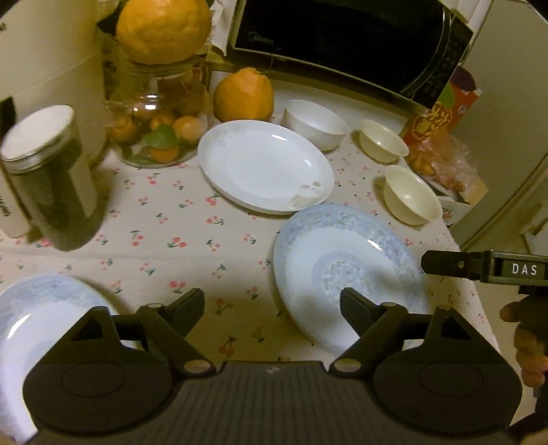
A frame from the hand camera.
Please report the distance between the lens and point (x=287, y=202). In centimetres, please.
~28.9 centimetres
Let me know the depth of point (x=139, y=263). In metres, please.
~0.203 metres
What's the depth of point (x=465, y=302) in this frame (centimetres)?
~28.3 centimetres
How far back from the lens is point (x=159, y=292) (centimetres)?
~19.4 centimetres
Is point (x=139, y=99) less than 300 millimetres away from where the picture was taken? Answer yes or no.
yes
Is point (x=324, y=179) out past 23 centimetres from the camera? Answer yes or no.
yes
